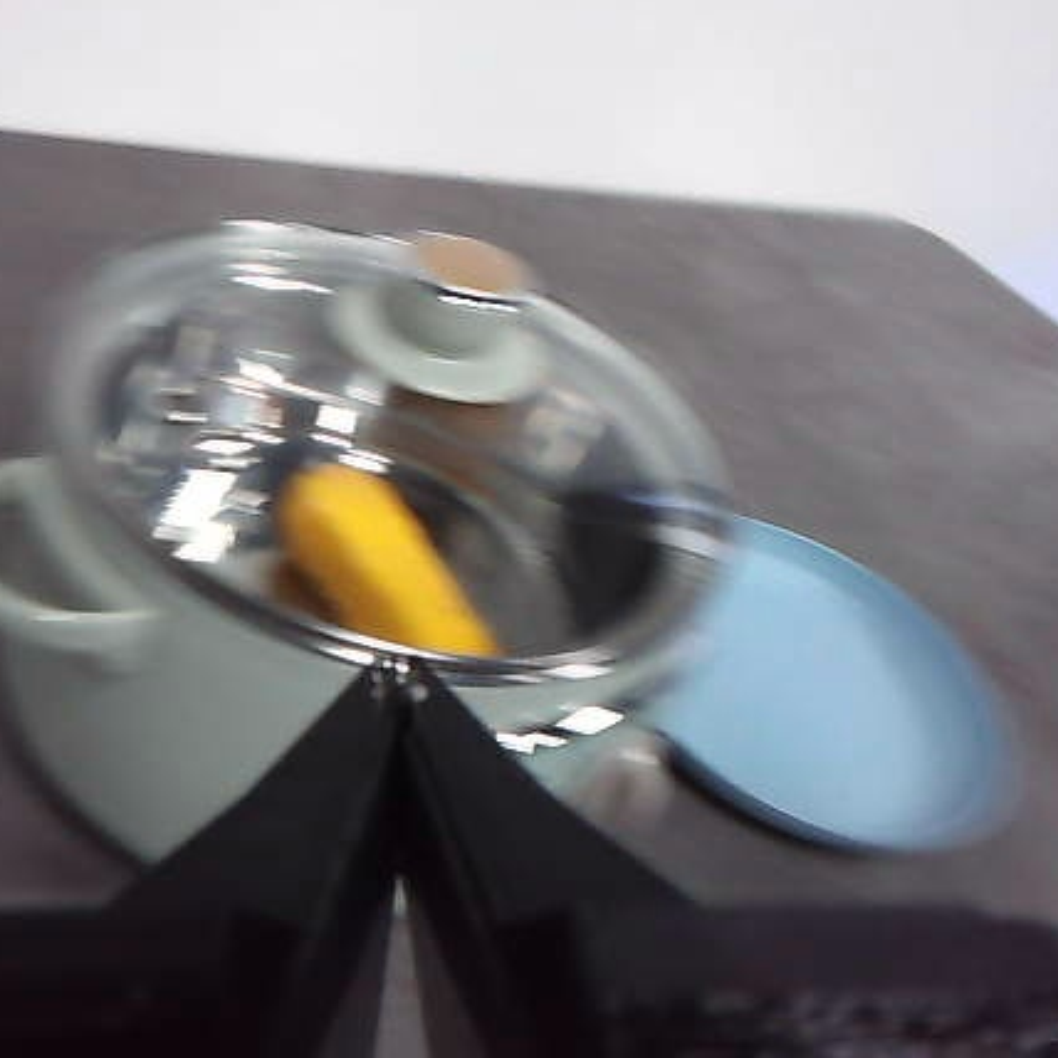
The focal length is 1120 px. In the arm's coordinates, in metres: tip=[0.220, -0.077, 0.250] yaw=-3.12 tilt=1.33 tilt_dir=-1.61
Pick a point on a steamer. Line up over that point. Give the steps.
Steamer: at (208, 690)
Going straight down, the gripper lands: below the picture
Gap right in the picture ≈ -0.016 m
Gap up in the picture ≈ 0.121 m
Picture right, in the arm's axes = (cos(yaw), sin(yaw)) = (cos(-3.12), sin(-3.12)) = (-1.000, -0.022)
Picture up, in the arm's axes = (-sin(yaw), cos(yaw)) = (0.022, -1.000)
Move = gap right × picture right + gap up × picture up = -0.016 × (-1.000, -0.022) + 0.121 × (0.022, -1.000) = (0.019, -0.121) m
Target = tip + move = (0.220, -0.077) + (0.019, -0.121) = (0.239, -0.198) m
Length of the move = √(0.019² + (-0.121)²) = 0.122 m
Lined up to begin with (within 0.02 m)? 0.122 ≥ 0.02, so no
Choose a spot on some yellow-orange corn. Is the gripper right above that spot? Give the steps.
Yellow-orange corn: at (374, 562)
Going straight down, the gripper lands: below the picture
Gap right in the picture ≈ 0.034 m
Gap up in the picture ≈ 0.217 m
Picture right, in the arm's axes = (cos(yaw), sin(yaw)) = (cos(-3.12), sin(-3.12)) = (-1.000, -0.022)
Picture up, in the arm's axes = (-sin(yaw), cos(yaw)) = (0.022, -1.000)
Move = gap right × picture right + gap up × picture up = 0.034 × (-1.000, -0.022) + 0.217 × (0.022, -1.000) = (-0.029, -0.218) m
Target = tip + move = (0.220, -0.077) + (-0.029, -0.218) = (0.191, -0.295) m
Length of the move = √((-0.029)² + (-0.218)²) = 0.220 m
Lined up (within 0.02 m)? 0.220 ≥ 0.02, so no
